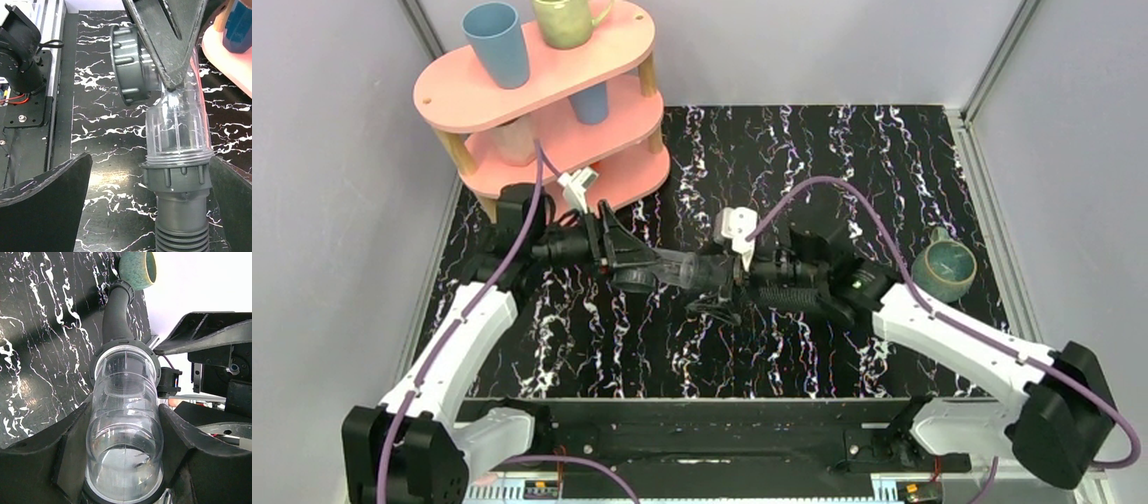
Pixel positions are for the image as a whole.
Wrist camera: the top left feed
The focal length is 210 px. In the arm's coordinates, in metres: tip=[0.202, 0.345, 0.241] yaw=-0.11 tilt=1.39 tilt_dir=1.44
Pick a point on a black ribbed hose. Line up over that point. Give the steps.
Black ribbed hose: at (183, 244)
Spot straight below the gripper: (145, 169)
Error right in the image: about 0.030 m
Error up in the image: about -0.052 m
Image right, in the arm's axes = (cos(yaw), sin(yaw)) = (cos(-0.11), sin(-0.11)) = (0.994, -0.110)
Image up, in the arm's axes = (-sin(yaw), cos(yaw)) = (0.110, 0.994)
Move = error right * image right + error up * image up = 0.030 * (0.994, -0.110) + (-0.052) * (0.110, 0.994) = (0.024, -0.055) m
New position = tip + move = (0.202, 0.345) + (0.024, -0.055) = (0.226, 0.290) m
Distance to move = sqrt(0.024^2 + (-0.055)^2) = 0.060 m
Lined up to begin with (within 0.02 m)? 0.060 >= 0.02, so no
